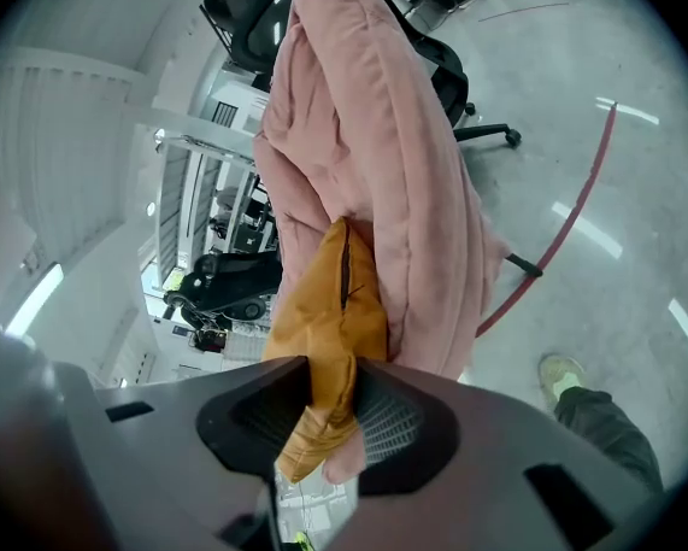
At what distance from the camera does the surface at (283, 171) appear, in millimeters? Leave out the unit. 509
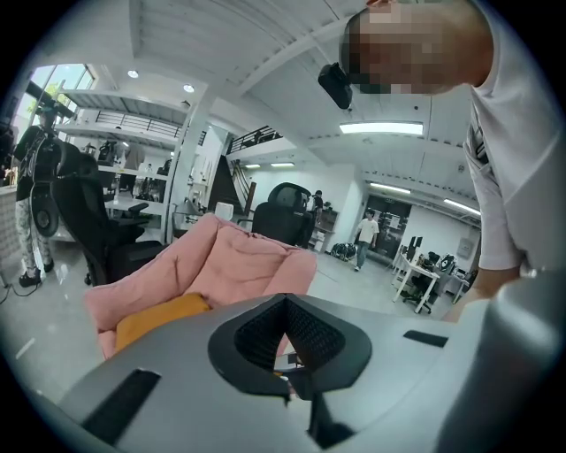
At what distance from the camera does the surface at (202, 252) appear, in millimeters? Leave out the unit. 596
